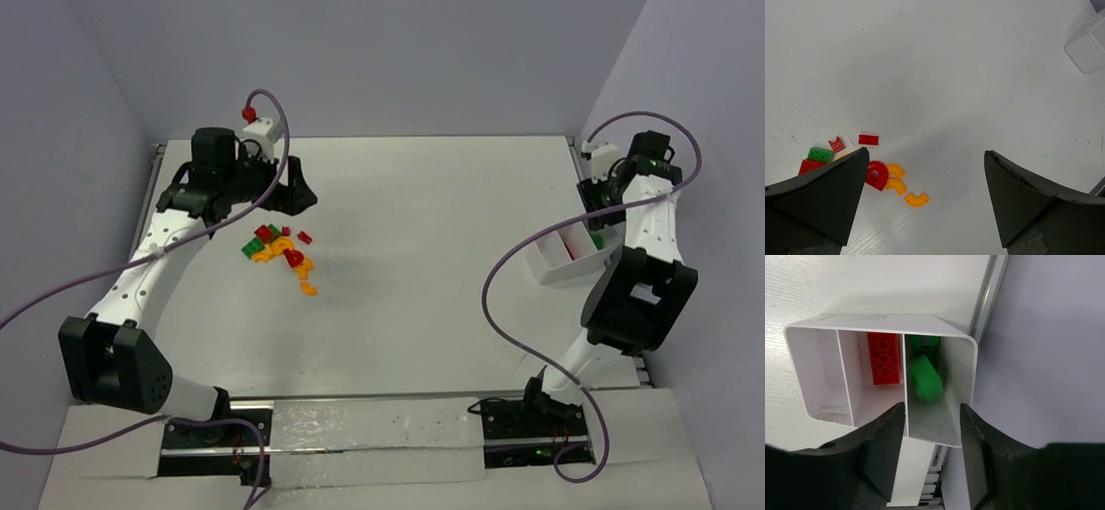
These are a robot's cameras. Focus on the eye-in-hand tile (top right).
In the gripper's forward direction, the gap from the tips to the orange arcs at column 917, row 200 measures 5.3 centimeters.
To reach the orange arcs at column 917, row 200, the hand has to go left.
